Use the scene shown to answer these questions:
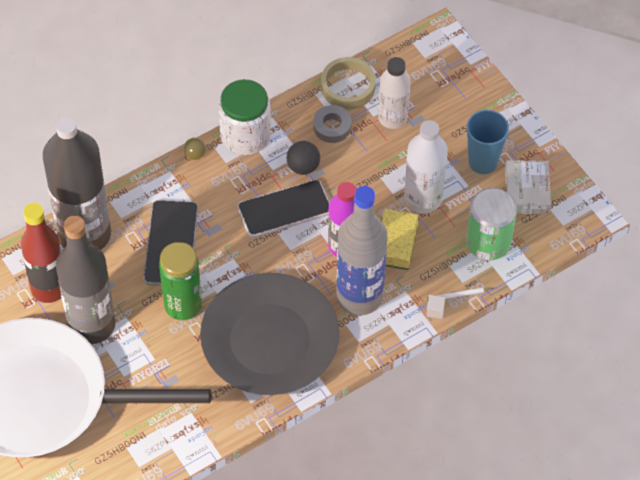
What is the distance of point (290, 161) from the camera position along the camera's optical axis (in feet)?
11.240

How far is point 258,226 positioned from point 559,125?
120.4cm

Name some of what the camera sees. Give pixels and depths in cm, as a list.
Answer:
- jar (244, 117): 338.6 cm

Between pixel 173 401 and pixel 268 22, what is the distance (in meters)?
1.552

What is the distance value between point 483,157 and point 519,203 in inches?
3.76

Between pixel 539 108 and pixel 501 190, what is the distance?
115.0cm

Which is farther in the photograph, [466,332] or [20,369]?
[466,332]

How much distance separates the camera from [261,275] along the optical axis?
10.932 ft

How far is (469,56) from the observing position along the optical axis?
3.589m

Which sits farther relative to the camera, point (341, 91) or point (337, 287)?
point (341, 91)

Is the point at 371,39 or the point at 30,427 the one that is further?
the point at 371,39

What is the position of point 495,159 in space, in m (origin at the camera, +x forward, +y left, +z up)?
(3.426, -0.289, 0.132)

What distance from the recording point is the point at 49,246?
3.205 meters

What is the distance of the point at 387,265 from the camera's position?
3.365 meters

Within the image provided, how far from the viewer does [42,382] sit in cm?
325.1

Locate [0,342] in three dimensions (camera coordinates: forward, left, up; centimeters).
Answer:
(326.9, 50.1, -16.1)

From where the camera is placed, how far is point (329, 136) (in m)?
3.477

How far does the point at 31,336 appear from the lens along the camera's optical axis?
327.7 centimetres
